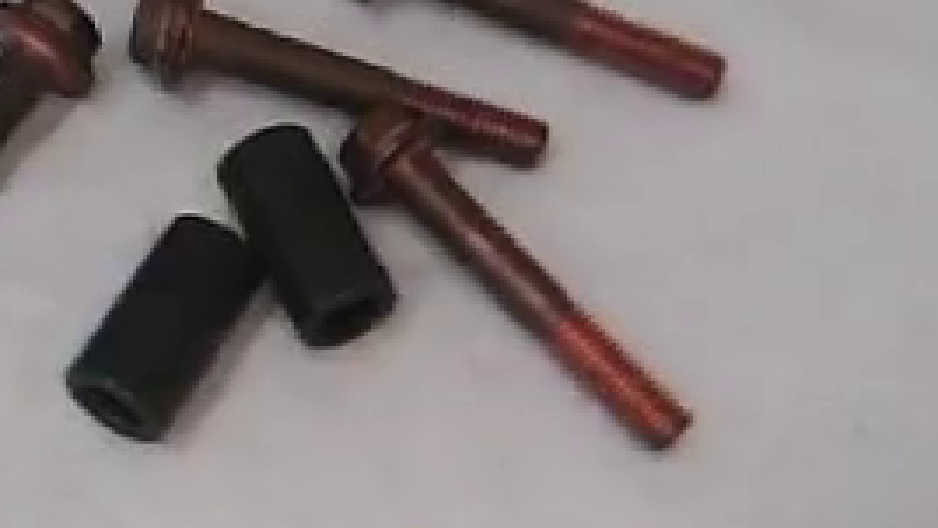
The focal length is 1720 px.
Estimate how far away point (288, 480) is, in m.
0.273
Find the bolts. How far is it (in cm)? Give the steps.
Pixel: (470, 264)
Edge pixels: (355, 127), (669, 441)
Apparent span = √((669 - 355)² + (441 - 127)²) = 444 px
Actual span ≈ 7.3 cm
Distance from the camera = focal length × actual span / apparent span = 1720 × 7.3 / 444 = 28.3 cm
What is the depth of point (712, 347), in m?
0.293
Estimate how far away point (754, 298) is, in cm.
29.8
